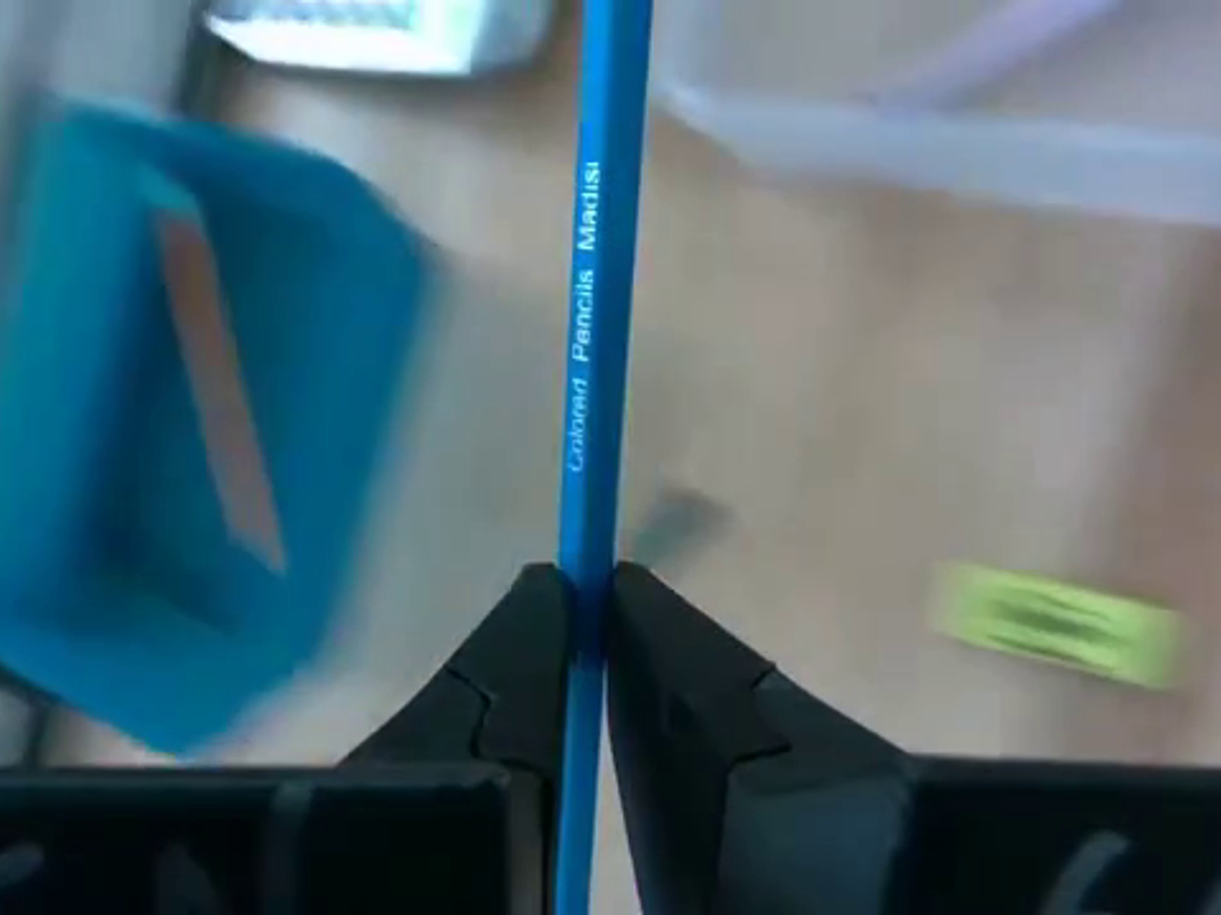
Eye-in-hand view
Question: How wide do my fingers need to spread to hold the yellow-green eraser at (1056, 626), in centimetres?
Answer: approximately 2.2 cm

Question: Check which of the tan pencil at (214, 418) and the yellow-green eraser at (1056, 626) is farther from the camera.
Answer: the tan pencil

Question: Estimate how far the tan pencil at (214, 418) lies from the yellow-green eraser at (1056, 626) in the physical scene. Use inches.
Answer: approximately 11.3 in

